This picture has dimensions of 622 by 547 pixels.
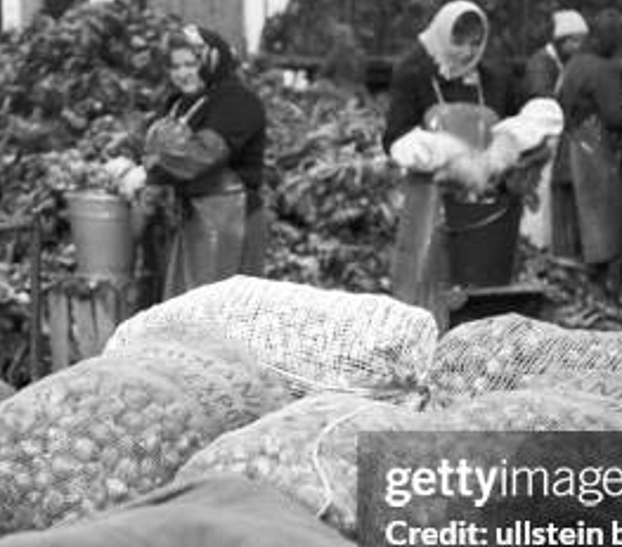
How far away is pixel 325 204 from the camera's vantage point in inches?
389

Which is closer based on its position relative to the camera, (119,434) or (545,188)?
(119,434)

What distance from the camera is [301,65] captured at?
1370cm

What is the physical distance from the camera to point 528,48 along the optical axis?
12491 mm

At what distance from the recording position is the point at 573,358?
3316 mm

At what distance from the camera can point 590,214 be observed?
9413 mm

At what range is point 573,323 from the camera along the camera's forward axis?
840 cm

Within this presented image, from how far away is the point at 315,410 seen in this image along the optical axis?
276cm

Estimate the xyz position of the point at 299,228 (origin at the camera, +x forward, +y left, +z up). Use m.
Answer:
(9.83, 0.08, 0.28)

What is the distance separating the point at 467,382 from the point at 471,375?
23 millimetres

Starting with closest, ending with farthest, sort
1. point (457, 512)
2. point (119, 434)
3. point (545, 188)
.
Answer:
1. point (457, 512)
2. point (119, 434)
3. point (545, 188)

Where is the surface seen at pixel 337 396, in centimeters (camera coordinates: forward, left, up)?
(299, -5, -24)

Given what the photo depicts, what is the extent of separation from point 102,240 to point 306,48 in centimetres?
741

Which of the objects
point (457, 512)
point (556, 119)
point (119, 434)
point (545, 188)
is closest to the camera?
point (457, 512)

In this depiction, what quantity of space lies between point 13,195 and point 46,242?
3.51 feet

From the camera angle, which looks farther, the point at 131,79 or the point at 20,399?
the point at 131,79

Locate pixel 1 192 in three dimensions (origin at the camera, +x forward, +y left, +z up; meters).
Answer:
(9.91, 1.98, 0.52)

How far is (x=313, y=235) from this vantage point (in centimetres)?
967

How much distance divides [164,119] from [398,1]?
6878 millimetres

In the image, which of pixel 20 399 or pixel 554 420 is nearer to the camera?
pixel 554 420

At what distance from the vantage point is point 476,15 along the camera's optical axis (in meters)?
6.79

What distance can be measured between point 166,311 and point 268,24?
11002mm

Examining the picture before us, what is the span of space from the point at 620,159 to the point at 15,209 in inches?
146
